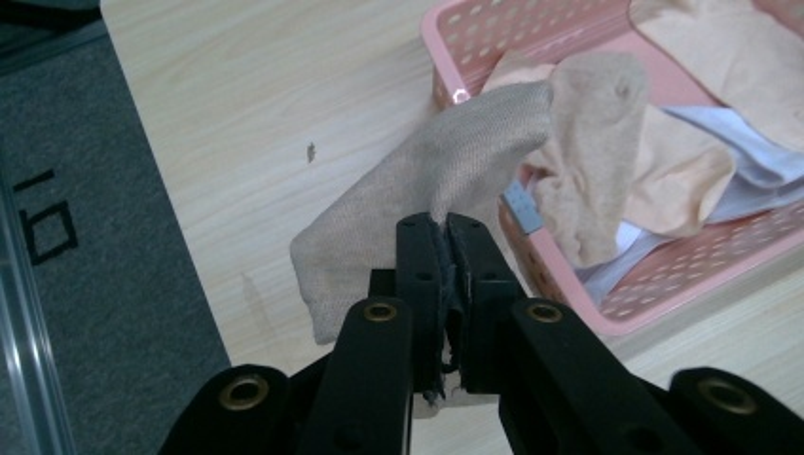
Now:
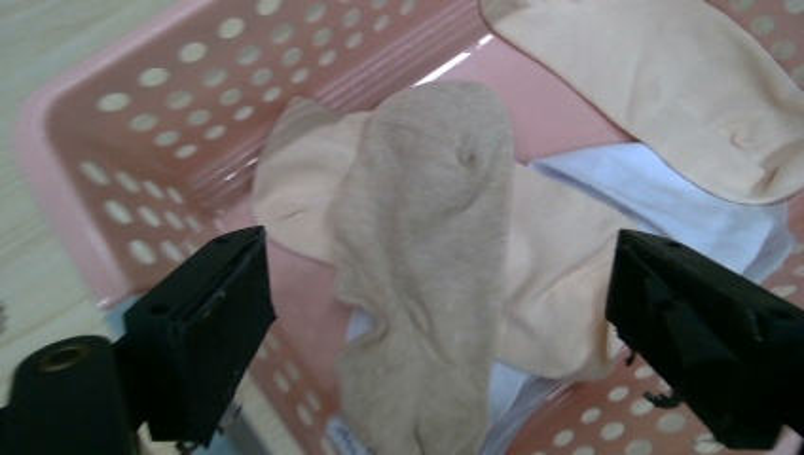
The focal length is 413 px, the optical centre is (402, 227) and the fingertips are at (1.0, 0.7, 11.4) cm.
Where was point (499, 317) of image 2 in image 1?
[628, 190]
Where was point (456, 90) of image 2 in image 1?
[616, 54]
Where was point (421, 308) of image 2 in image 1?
[582, 175]
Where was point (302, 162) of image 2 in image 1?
[511, 86]
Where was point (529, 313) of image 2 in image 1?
[649, 189]
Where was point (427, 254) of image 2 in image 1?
[588, 145]
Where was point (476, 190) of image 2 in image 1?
[623, 112]
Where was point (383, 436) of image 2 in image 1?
[564, 228]
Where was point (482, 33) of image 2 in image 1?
[627, 30]
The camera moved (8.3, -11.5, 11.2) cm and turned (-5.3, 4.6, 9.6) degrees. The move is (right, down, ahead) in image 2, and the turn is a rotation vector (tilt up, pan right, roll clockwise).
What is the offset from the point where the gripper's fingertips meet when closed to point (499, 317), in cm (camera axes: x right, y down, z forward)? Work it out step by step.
Match in image 1: (628, 190)
Lens distortion: small
Without the rotation = (628, 190) rotated by (5.3, -4.6, -9.6) degrees = (578, 120)
Disparity in y = 120 - 317 = -197 px
Pixels from centre = 120 - 227 = -107 px
Depth = (focal length * move down - pixels from centre * move ahead) / disparity = (413 * (-11.5) - (-107) * 11.2) / (-197) = (-4749.5 - (-1198.4)) / (-197) = -3551.1 / (-197) = 18.0 cm
Right of the camera = (x - centre x) * depth / focal length = (499 - 402) * 18.0 / 413 = 4.2 cm
Down from the camera = (y - centre y) * depth / focal length = (317 - 227) * 18.0 / 413 = 3.9 cm
From the fingertips = (right, down, depth) - fingertips = (4.2, 3.9, 18.0) - (1.0, 0.7, 11.4) = (3.2, 3.2, 6.6) cm
Between the fingers? no
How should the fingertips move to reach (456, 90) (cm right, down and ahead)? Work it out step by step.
Match in image 1: (616, 54)
Lens distortion: small
Without the rotation = (616, 54) rotated by (5.3, -4.6, -9.6) degrees = (550, -17)
Disparity in y = -17 - 90 = -107 px
Pixels from centre = -17 - 227 = -244 px
Depth = (focal length * move down - pixels from centre * move ahead) / disparity = (413 * (-11.5) - (-244) * 11.2) / (-107) = (-4749.5 - (-2732.8)) / (-107) = -2016.7 / (-107) = 18.8 cm
Right of the camera = (x - centre x) * depth / focal length = (456 - 402) * 18.8 / 413 = 2.5 cm
Down from the camera = (y - centre y) * depth / focal length = (90 - 227) * 18.8 / 413 = -6.2 cm
From the fingertips = (right, down, depth) - fingertips = (2.5, -6.2, 18.8) - (1.0, 0.7, 11.4) = (1.5, -6.9, 7.4) cm
Between the fingers? no
